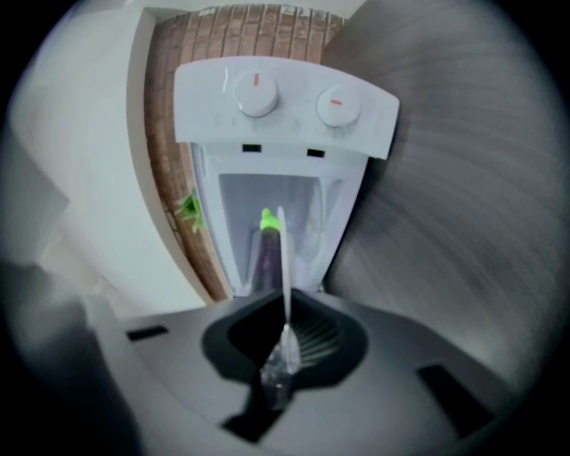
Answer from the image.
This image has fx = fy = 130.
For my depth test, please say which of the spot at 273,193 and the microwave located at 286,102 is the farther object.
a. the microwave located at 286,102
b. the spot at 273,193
b
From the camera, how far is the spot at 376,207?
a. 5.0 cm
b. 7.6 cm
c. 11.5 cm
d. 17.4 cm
d
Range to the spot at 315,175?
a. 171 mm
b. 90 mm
a
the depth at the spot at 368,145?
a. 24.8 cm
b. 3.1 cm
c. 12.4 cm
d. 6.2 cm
c
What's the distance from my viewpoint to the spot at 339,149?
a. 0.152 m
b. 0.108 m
a
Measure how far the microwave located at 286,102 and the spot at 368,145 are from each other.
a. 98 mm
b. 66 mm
a
